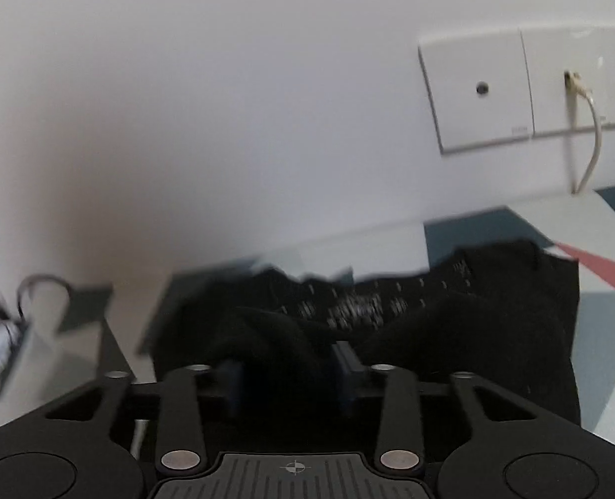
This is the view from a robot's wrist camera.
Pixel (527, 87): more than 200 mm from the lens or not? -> yes
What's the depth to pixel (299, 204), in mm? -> 340 mm
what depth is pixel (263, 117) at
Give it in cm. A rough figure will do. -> 30 cm
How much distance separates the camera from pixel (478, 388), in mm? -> 81 mm
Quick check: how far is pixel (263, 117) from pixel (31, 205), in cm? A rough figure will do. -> 32 cm
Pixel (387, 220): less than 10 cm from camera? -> no
